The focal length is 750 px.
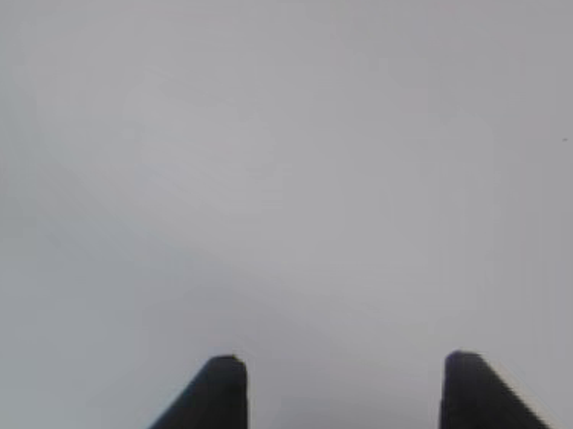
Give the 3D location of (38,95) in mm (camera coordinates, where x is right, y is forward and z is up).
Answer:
(-120, 375, 58)

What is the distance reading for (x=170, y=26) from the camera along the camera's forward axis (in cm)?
37.9

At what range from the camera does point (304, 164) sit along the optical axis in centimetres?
38.2

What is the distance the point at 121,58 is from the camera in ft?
1.237

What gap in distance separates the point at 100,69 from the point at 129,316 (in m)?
0.123

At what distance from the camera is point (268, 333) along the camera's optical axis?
1.249 feet

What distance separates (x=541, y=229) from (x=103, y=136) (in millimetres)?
229

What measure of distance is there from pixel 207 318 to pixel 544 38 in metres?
0.228

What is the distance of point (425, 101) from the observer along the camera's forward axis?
15.20 inches

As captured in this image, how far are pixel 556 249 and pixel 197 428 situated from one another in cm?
33.4

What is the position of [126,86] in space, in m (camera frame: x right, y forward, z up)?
(-0.079, 0.377, 0.063)

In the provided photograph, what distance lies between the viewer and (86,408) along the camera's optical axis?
1.232 ft

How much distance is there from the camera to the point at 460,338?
38.7 centimetres

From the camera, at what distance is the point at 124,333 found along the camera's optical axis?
37.7 cm

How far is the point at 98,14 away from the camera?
377 millimetres

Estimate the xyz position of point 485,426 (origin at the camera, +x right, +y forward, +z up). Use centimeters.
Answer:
(2.5, 9.2, -2.6)

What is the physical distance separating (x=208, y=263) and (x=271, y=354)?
5.6cm

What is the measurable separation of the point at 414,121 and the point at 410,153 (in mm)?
17
